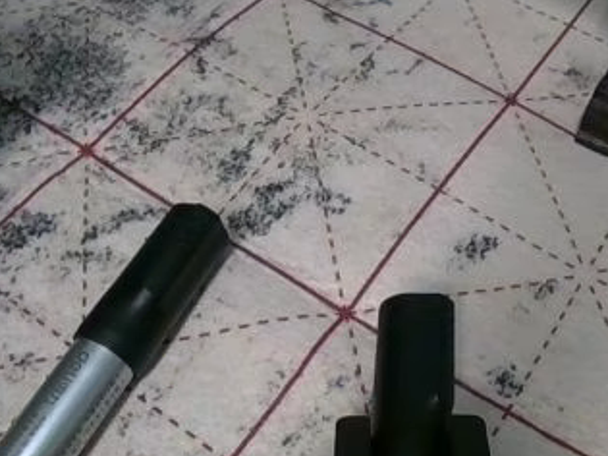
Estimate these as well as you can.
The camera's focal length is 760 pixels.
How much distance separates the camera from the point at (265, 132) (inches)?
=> 9.6 inches
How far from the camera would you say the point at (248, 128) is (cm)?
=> 24.6 centimeters
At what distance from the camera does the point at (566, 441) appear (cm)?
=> 18.4 centimeters
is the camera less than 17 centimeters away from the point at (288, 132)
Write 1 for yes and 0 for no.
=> 0
